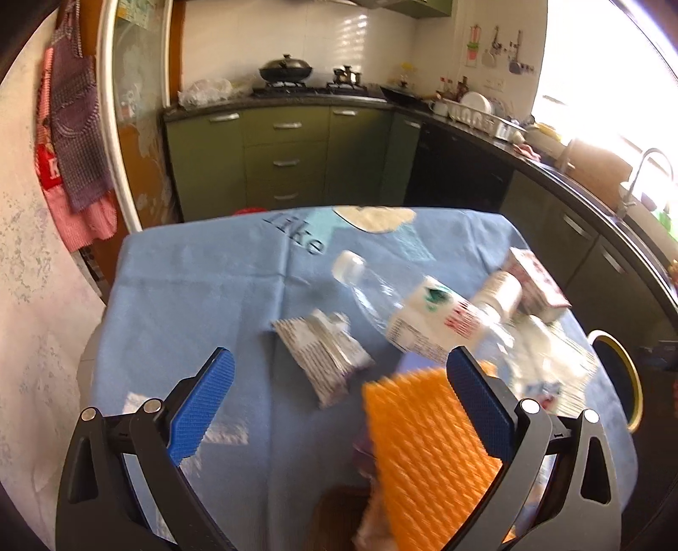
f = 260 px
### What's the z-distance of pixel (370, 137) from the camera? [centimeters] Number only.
137.8

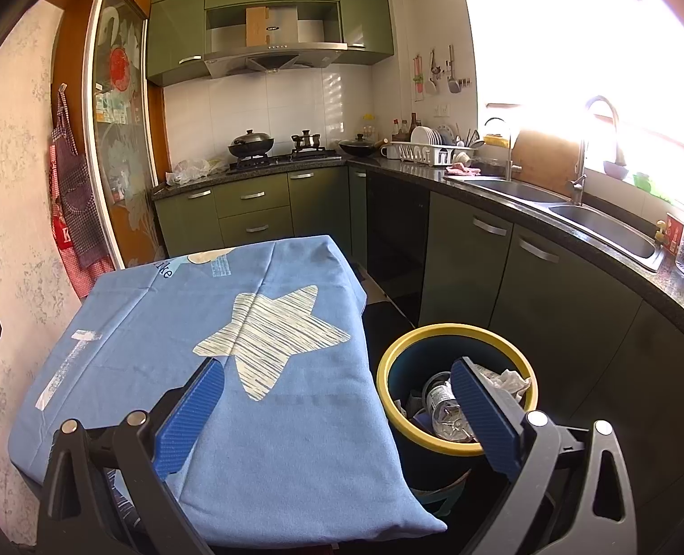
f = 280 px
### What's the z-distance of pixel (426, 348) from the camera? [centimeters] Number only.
42.9

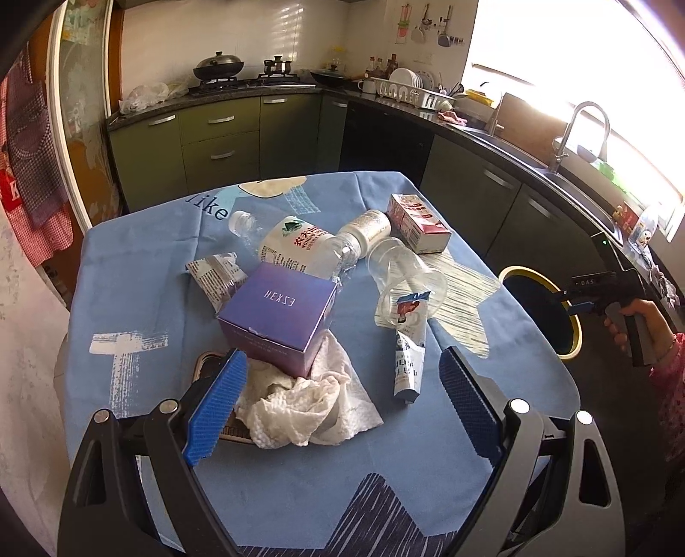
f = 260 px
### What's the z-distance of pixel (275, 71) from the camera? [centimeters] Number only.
125.7

